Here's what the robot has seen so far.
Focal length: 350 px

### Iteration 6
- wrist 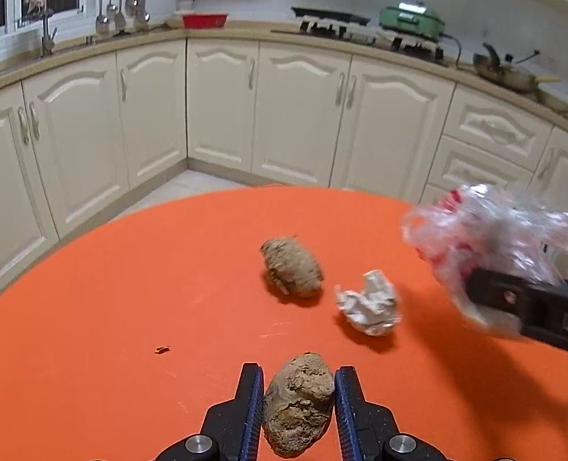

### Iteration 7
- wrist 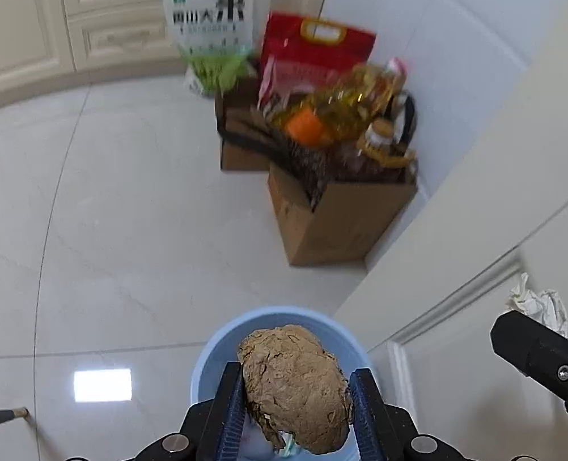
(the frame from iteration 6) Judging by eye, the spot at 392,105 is 4 feet from the camera.
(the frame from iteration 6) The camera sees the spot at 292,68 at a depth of 4 feet.
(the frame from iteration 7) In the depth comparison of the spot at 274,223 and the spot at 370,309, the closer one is the spot at 370,309.
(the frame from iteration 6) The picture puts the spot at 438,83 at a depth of 4 feet.
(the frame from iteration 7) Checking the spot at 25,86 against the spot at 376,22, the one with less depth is the spot at 376,22.
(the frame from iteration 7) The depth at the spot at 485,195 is 1 foot.
